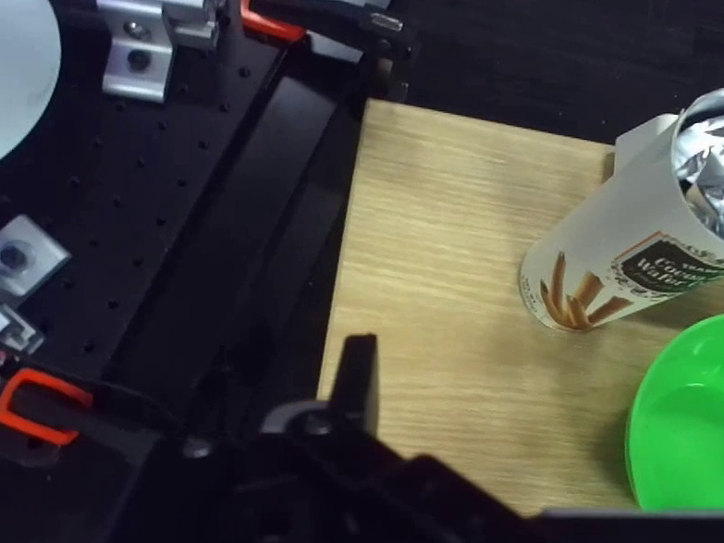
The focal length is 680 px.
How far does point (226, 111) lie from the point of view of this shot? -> 40.1 centimeters.
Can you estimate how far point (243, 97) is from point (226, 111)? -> 1.3 centimeters.
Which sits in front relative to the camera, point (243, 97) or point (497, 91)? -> Point (243, 97).
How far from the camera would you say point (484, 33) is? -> 155.3 centimeters.
